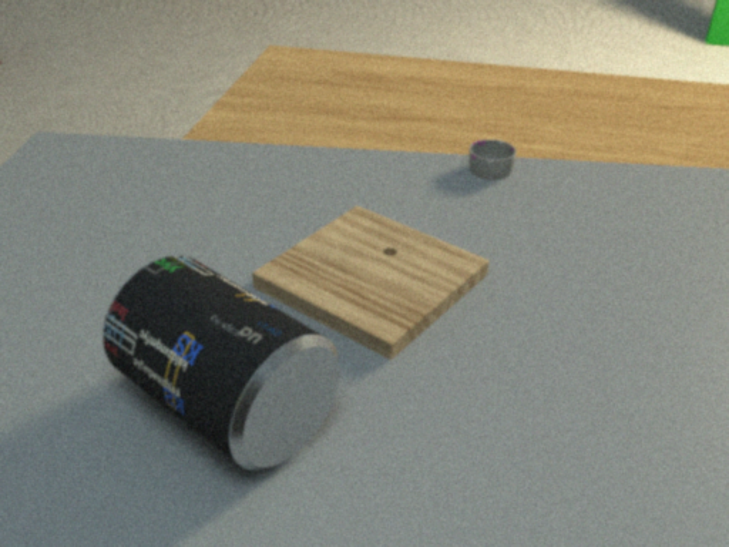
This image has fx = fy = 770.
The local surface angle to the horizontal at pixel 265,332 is 2 degrees.
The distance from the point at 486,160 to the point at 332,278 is 197mm.
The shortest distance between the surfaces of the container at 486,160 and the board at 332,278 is 113mm.
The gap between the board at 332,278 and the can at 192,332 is 51mm.
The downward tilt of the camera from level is 36 degrees.
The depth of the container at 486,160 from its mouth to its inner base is 15mm.
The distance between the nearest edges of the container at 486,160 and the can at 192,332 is 273mm.
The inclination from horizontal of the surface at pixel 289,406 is 90 degrees.
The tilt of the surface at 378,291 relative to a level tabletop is 0 degrees.
